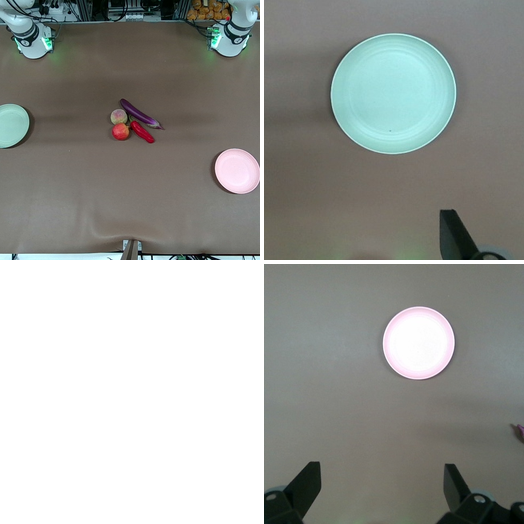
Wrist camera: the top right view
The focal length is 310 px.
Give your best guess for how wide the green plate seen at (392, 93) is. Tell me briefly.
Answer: Somewhere near 227 millimetres.
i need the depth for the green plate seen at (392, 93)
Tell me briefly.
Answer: 575 millimetres from the camera.
